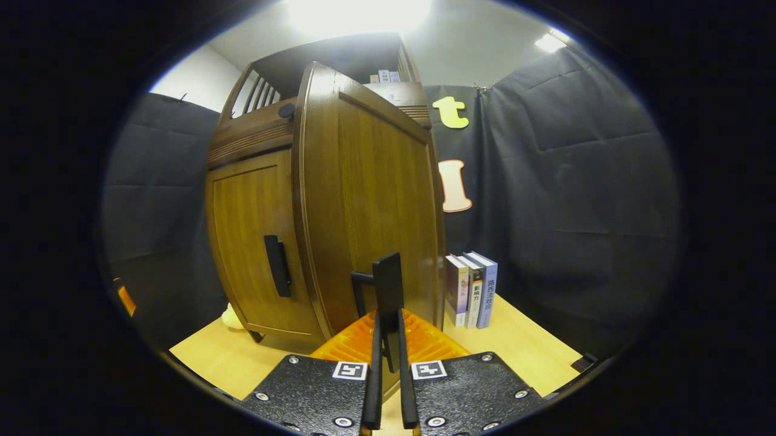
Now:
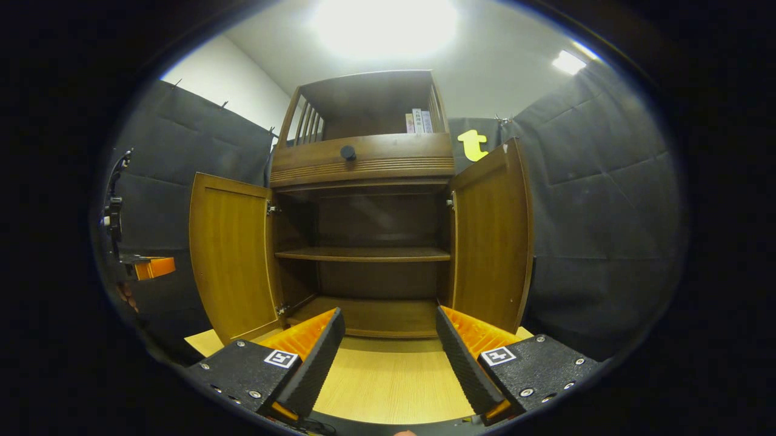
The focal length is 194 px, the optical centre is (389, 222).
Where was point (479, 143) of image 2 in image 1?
[457, 109]
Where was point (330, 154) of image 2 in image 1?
[270, 118]
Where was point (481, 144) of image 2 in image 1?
[459, 110]
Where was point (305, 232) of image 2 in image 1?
hidden
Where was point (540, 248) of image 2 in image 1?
[534, 222]
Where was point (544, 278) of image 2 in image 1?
[541, 255]
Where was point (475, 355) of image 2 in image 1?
on the gripper
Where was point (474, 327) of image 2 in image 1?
on the gripper
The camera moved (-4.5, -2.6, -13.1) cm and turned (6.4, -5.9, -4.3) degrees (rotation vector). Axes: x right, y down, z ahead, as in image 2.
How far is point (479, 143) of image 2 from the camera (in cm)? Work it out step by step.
Same point in image 1: (457, 109)
Lens distortion: too large to triangulate
Depth by eye: about 112.3 cm
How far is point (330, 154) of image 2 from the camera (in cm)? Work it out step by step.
Same point in image 1: (270, 118)
Lens distortion: too large to triangulate
Depth by eye: about 49.7 cm
